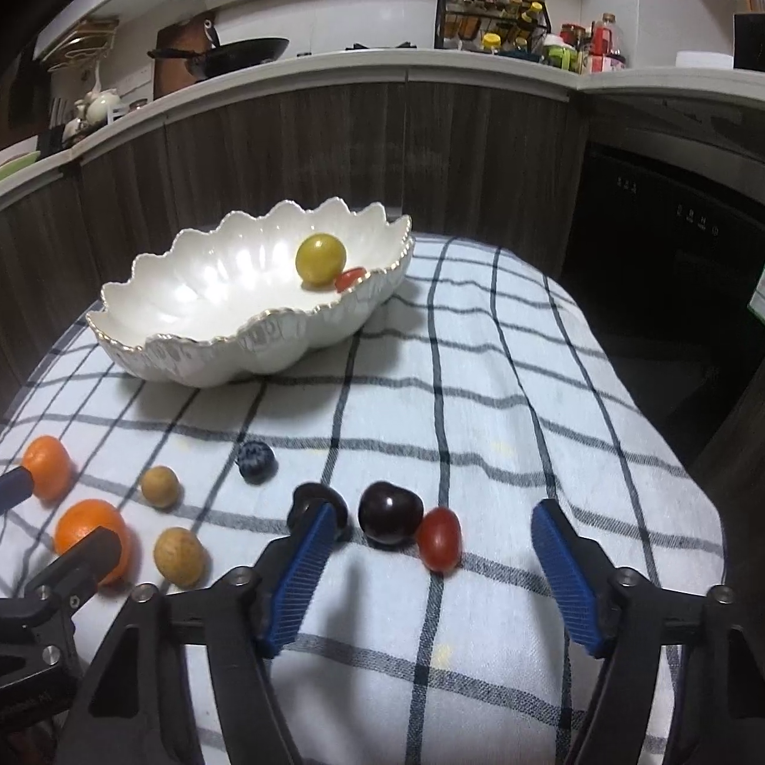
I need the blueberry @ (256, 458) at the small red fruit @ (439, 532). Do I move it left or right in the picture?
Right.
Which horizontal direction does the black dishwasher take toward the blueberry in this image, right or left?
Left.
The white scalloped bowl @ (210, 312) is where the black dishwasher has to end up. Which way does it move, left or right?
Left.
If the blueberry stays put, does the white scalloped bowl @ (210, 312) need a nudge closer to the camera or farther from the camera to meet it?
Closer.
